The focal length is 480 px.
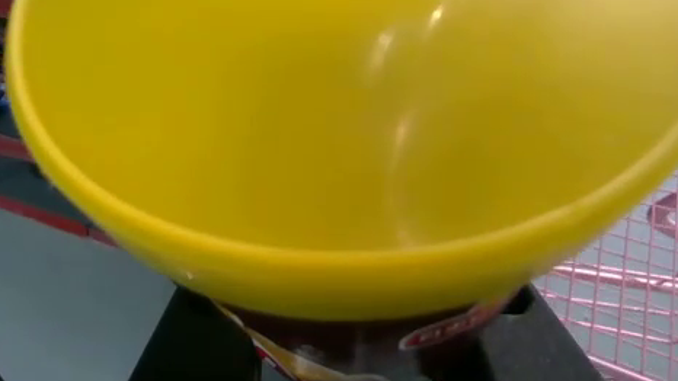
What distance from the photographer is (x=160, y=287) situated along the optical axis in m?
1.173

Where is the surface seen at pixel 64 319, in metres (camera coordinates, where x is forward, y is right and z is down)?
(1.190, -0.714, 0.336)

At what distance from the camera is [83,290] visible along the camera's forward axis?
3.974 ft

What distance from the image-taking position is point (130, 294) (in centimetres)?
117.9

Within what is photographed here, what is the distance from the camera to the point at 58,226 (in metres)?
1.269

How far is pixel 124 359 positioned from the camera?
1.121 metres

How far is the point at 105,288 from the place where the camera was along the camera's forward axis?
1199 mm

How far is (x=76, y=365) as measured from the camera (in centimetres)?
113.9

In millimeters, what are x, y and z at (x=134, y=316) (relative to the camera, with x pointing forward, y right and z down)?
(1155, -510, 315)

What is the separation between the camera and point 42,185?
1286mm

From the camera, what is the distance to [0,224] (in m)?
1.337
